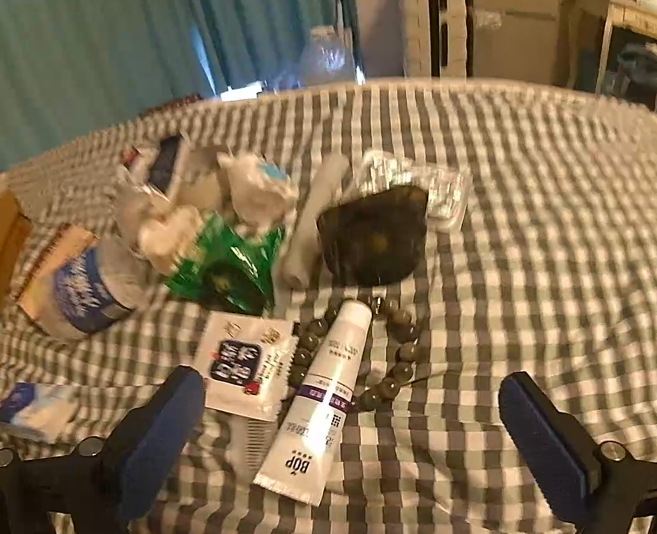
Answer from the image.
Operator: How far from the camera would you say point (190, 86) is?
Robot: About 1737 mm.
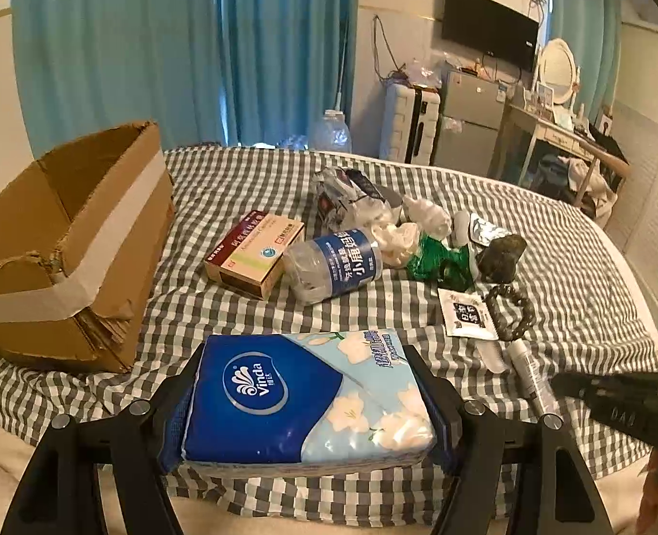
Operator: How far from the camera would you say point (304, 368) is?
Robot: About 88 mm.
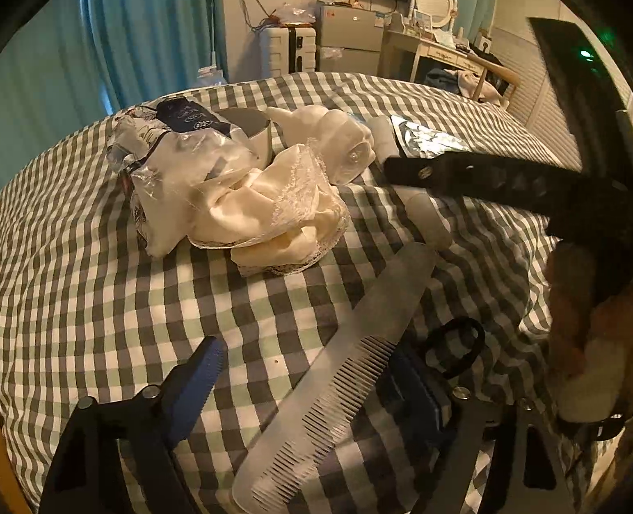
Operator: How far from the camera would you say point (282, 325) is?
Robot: About 106 mm.
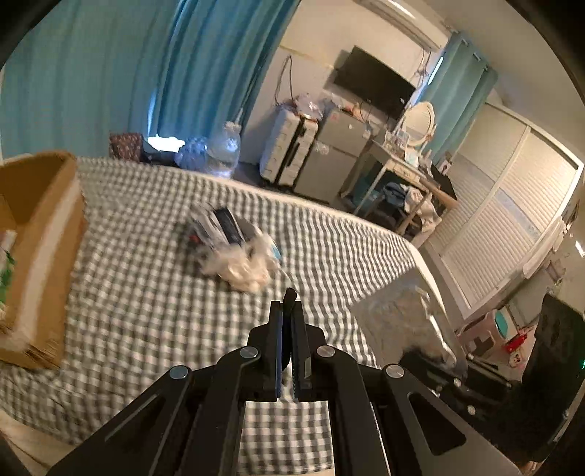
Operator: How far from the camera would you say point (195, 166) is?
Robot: About 1446 mm.
